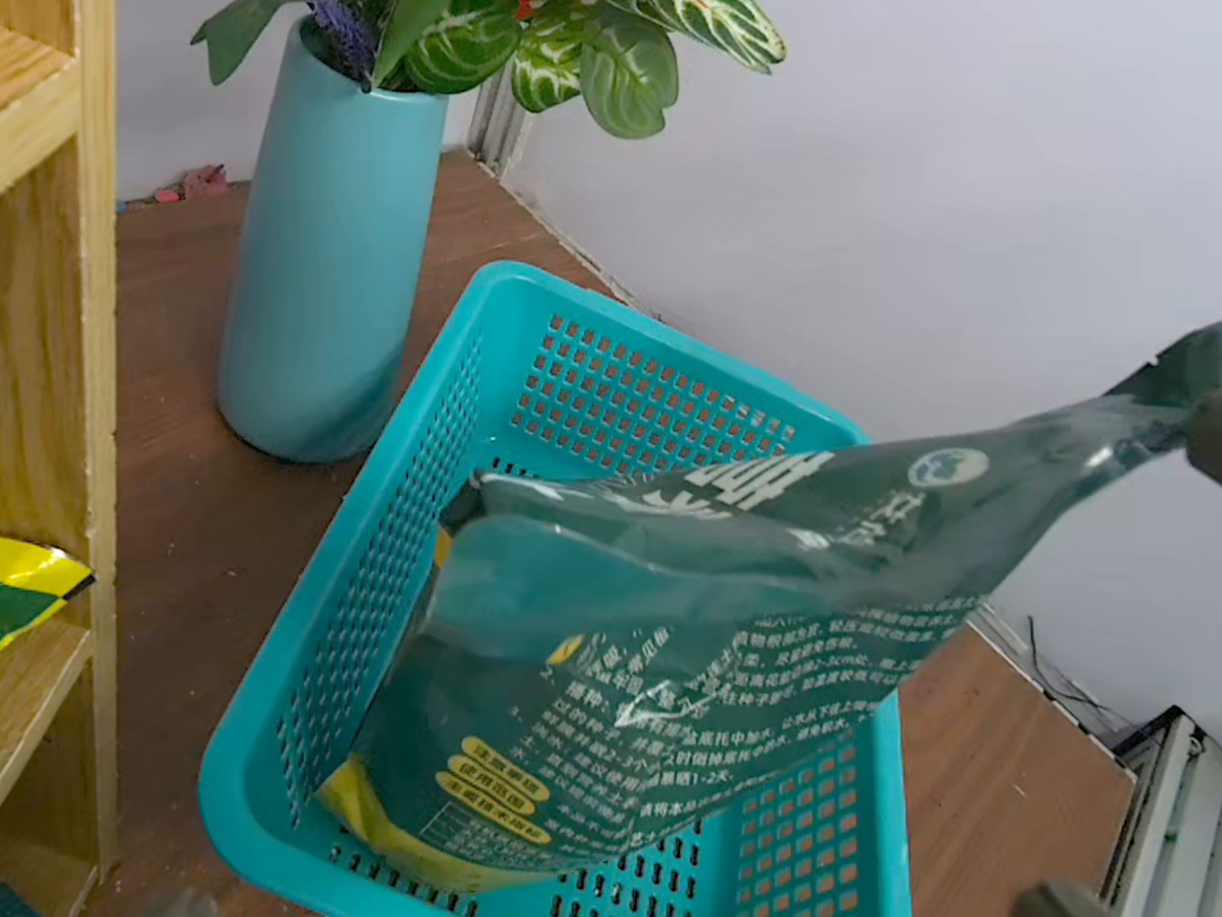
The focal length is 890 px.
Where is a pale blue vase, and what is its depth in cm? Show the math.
Position in the image: (343, 176)
Opposite edges: (242, 232), (420, 269)
Size in the image = sqrt((420 - 242)^2 + (269 - 232)^2) = 182 px
Physical size: about 8.7 cm
Distance from the camera = focal length * physical size / size in the image = 890 * 8.7 / 182 = 42.5 cm
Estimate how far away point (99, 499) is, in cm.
20.7
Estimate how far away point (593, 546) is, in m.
0.195
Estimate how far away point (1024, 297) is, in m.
0.617
